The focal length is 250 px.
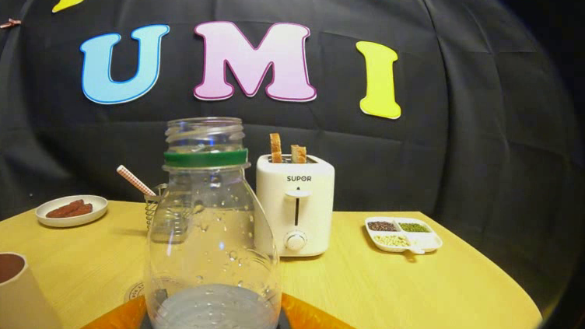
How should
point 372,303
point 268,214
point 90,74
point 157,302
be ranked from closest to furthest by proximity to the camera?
point 157,302, point 372,303, point 268,214, point 90,74

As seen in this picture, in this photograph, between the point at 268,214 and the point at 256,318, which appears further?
the point at 268,214

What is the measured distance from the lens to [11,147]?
1.742 ft

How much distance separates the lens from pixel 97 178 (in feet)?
2.059

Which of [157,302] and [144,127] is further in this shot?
[144,127]

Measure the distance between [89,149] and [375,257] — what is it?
0.828m

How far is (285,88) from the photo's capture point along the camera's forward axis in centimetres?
69.1

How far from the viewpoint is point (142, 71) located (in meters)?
0.613

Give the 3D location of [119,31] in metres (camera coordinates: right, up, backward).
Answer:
(-0.510, 0.539, -0.588)

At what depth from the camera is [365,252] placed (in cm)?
41.4

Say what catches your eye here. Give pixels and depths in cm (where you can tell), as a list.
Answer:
- wooden table (439, 291)
- white toaster (296, 205): 36.5 cm
- divided snack tray (403, 234): 46.0 cm
- beige cup (11, 294)
- striped straw (134, 179)
- round coaster (135, 291)

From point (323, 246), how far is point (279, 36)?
2.157ft

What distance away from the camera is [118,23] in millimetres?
586

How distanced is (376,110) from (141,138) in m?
0.706

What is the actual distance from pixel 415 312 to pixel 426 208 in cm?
67.9

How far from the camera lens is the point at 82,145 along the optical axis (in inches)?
23.57

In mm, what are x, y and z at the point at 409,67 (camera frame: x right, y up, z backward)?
(440, 394, -773)

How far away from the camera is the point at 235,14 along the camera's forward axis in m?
0.655
